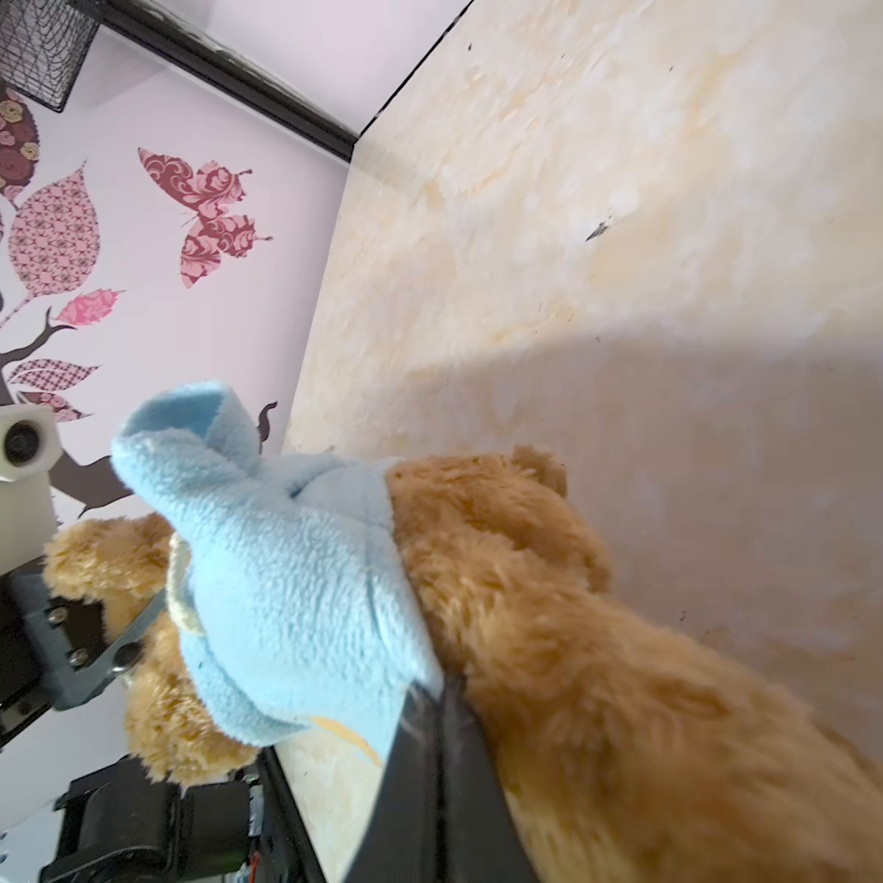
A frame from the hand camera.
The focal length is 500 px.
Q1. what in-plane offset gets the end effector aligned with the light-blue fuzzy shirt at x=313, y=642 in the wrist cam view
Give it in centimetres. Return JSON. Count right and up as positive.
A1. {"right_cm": -2.3, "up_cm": 0.8}

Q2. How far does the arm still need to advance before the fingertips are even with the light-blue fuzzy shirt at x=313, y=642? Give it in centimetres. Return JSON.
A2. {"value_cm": 0.6}

